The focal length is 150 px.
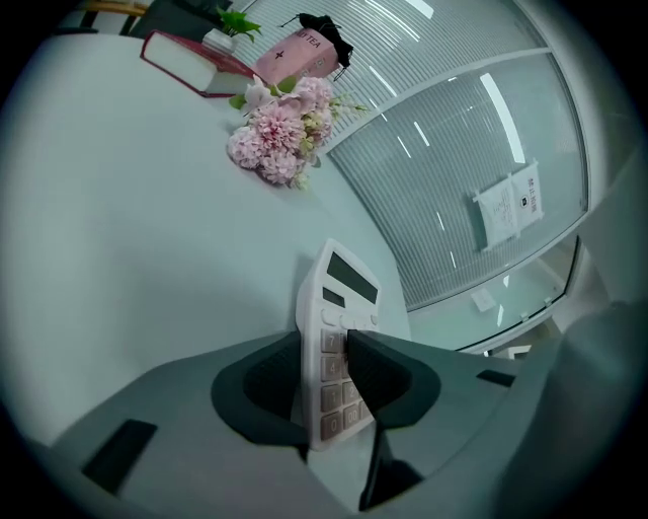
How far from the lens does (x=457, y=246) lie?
2.237 ft

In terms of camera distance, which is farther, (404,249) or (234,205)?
(404,249)

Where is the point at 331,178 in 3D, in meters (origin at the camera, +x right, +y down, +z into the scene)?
(0.025, -0.245, 0.438)

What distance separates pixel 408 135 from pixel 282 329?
79.9cm

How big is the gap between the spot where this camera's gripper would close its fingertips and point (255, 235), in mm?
99

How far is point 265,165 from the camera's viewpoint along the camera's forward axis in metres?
0.146

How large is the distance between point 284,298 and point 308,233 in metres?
0.098

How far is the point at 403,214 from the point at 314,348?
2.506 feet

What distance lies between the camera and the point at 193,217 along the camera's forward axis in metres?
0.084

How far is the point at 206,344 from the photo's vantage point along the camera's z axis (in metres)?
0.063

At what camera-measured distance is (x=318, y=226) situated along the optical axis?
225 millimetres

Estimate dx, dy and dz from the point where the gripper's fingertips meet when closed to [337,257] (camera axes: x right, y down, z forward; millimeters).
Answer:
(4, -54, 19)

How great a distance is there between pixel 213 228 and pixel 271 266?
0.054m

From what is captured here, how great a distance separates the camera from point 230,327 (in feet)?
0.255

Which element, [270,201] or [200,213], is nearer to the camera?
[200,213]

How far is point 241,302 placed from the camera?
0.091 meters

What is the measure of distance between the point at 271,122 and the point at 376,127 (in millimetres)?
640

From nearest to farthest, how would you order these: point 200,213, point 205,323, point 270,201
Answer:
1. point 205,323
2. point 200,213
3. point 270,201

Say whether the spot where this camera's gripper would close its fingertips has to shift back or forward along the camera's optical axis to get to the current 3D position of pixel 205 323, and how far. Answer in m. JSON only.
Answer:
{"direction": "back", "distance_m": 0.042}

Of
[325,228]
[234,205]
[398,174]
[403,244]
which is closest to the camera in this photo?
[234,205]

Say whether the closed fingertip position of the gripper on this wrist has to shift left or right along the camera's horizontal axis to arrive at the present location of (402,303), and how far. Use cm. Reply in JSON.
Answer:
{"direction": "right", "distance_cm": 25.3}

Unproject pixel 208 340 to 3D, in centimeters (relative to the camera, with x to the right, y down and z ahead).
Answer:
(-6.2, 4.4, 6.5)

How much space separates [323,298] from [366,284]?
5.6 centimetres

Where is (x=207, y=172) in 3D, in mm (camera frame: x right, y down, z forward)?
(-101, -75, 104)

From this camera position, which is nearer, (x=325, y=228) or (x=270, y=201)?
(x=270, y=201)

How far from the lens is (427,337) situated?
1055mm

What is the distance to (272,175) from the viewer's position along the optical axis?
15.9cm
